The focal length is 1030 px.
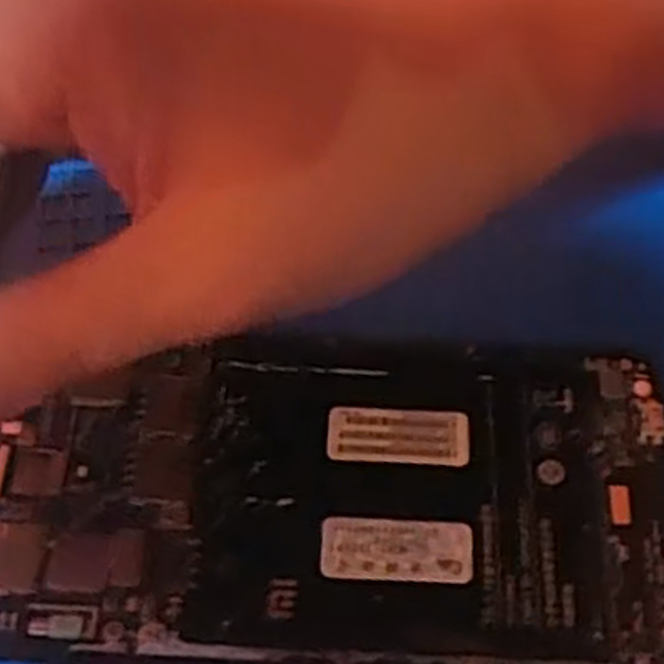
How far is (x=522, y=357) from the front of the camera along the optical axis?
0.236m

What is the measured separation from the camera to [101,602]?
0.203m

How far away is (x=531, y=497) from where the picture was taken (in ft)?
0.717

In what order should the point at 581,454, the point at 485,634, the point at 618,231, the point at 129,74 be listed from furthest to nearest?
1. the point at 618,231
2. the point at 581,454
3. the point at 485,634
4. the point at 129,74

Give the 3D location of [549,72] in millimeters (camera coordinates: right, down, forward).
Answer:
(37, -44, 174)

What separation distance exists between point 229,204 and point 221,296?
15mm

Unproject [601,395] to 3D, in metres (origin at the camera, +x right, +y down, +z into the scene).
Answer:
(0.060, 0.014, 0.229)

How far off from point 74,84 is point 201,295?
0.122ft

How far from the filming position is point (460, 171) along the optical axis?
16.4 cm

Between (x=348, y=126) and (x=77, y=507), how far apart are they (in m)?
0.104

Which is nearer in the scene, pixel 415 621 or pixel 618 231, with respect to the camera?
pixel 415 621

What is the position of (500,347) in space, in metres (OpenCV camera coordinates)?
(0.039, 0.003, 0.237)

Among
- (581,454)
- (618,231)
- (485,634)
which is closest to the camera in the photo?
(485,634)

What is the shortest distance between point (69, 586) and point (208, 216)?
0.089 metres

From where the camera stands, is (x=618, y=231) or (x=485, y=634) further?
(x=618, y=231)

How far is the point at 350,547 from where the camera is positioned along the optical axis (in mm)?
212

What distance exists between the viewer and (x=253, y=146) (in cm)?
15.1

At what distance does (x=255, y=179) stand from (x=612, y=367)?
113mm

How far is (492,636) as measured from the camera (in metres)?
0.203

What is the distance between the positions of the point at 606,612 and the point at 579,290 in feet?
0.254

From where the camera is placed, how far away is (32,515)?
0.212 metres

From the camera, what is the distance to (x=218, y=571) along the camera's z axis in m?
0.208

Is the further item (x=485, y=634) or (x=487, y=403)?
(x=487, y=403)
